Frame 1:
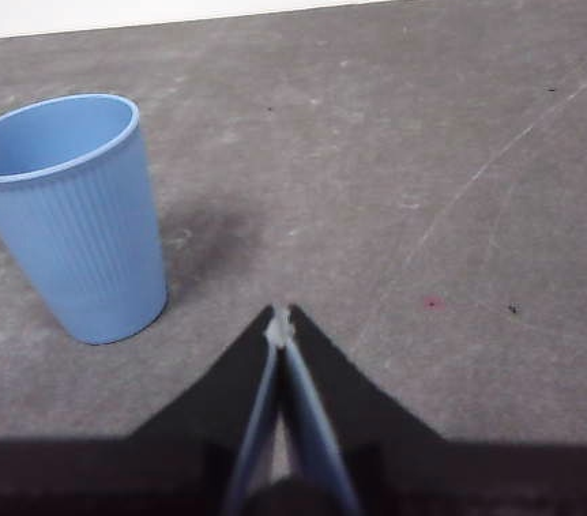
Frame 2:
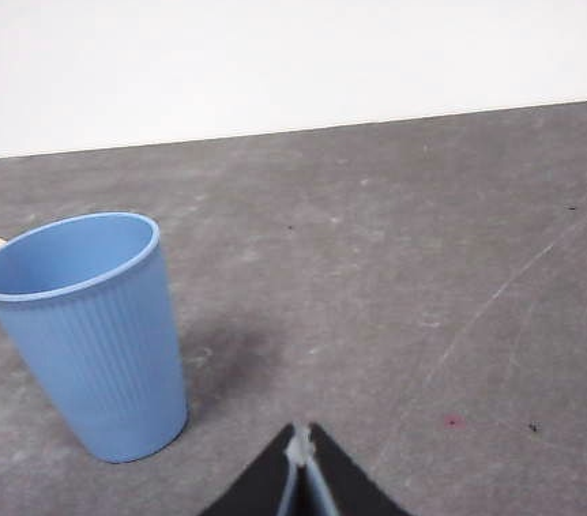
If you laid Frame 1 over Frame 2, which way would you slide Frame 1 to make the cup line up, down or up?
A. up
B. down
B.

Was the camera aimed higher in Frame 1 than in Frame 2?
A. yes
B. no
B.

